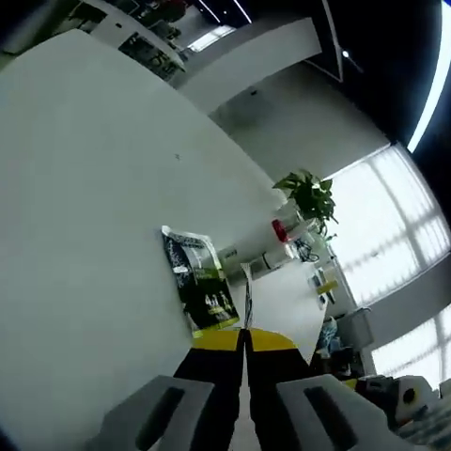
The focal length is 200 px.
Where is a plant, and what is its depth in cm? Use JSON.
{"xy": [311, 193], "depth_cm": 103.0}
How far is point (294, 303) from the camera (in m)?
0.606
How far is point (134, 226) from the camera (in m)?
0.224
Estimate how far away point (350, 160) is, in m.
2.289
